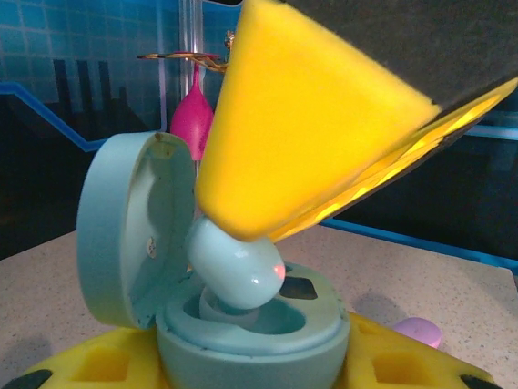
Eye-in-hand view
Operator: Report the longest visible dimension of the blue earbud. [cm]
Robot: 1.9 cm
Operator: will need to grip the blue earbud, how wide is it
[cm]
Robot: 1.2 cm
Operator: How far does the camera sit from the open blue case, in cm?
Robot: 6.0 cm
